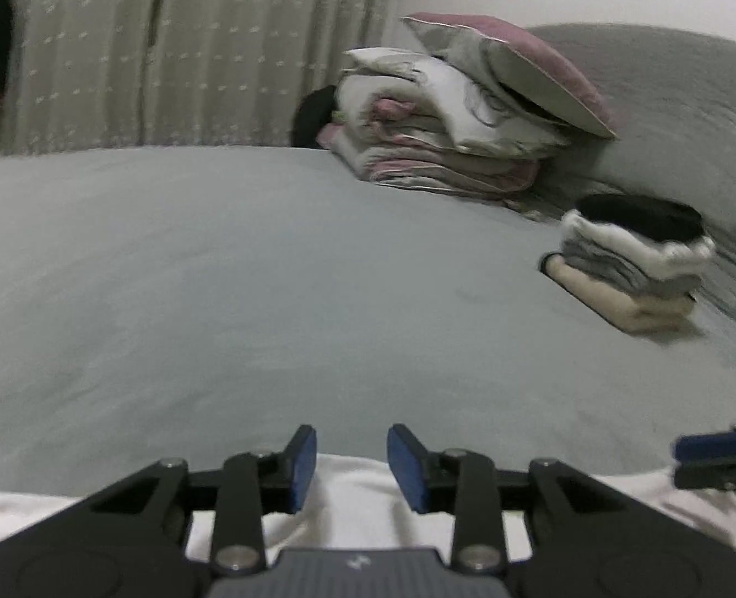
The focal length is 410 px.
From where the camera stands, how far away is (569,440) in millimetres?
234

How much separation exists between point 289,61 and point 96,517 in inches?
98.80

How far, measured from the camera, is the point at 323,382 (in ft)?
0.820

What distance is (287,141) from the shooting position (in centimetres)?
227.4

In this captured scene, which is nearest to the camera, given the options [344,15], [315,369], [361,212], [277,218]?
[315,369]

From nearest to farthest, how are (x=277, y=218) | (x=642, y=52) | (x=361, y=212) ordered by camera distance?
(x=277, y=218) → (x=361, y=212) → (x=642, y=52)

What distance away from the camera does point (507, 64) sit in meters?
0.747

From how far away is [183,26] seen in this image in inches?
68.50

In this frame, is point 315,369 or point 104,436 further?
point 315,369

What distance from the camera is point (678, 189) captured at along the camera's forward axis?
0.676 meters

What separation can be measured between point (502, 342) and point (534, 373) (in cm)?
4.5

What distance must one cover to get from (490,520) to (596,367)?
32.7 centimetres

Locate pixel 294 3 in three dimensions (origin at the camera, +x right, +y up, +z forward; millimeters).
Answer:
(-412, 1750, 1913)

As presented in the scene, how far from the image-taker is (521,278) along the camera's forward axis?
1.664 feet

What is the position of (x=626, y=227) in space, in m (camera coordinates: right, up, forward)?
(0.321, 0.096, 0.431)

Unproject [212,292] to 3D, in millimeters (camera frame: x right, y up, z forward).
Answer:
(-132, 7, 329)

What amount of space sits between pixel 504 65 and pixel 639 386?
29.20 inches

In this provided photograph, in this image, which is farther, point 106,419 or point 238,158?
point 238,158

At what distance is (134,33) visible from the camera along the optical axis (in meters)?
1.640

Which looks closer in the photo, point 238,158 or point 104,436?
point 104,436

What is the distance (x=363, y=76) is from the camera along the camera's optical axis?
1125mm

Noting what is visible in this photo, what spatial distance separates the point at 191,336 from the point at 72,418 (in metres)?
0.107

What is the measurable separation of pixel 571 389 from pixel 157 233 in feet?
1.512
